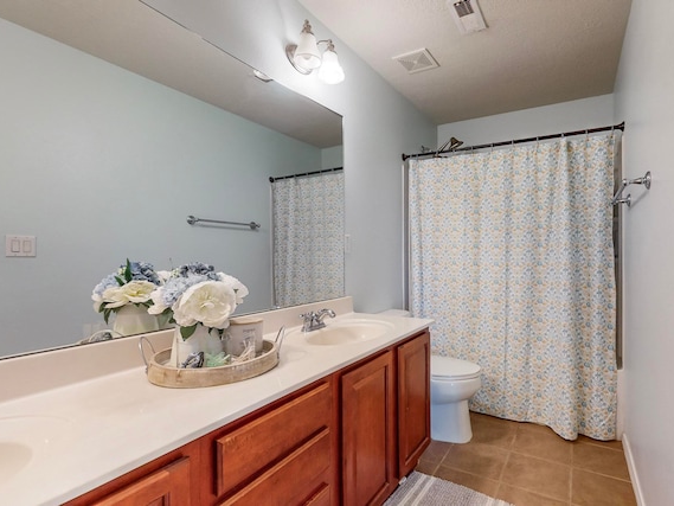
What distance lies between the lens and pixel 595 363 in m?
2.18

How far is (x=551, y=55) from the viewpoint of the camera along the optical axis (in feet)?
7.45

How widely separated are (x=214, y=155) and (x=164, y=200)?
12.2 inches

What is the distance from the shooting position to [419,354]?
181 cm

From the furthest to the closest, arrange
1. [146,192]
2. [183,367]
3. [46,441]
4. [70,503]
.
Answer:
[146,192], [183,367], [46,441], [70,503]

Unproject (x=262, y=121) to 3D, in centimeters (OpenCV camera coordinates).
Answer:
(-35, -61, 172)

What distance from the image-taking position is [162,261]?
1264 millimetres

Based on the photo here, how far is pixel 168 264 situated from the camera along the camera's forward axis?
128 centimetres

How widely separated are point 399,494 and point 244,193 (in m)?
1.56

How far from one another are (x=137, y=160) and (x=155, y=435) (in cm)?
89

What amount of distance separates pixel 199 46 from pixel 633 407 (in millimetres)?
2556

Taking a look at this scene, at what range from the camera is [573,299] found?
2.25m

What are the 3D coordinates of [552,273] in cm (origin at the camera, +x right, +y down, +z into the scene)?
(135, 13, 231)

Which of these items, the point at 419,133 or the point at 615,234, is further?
the point at 419,133

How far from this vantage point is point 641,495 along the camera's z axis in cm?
156

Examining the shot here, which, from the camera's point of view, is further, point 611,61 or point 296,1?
point 611,61

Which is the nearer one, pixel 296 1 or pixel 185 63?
pixel 185 63

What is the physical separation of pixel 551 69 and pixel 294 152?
186 centimetres

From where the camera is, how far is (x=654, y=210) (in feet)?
4.47

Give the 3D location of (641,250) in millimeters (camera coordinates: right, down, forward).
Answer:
(1354, -10, 1638)

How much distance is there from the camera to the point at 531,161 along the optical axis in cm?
239

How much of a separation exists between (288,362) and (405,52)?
195cm

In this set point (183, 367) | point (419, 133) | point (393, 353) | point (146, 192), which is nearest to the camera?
point (183, 367)
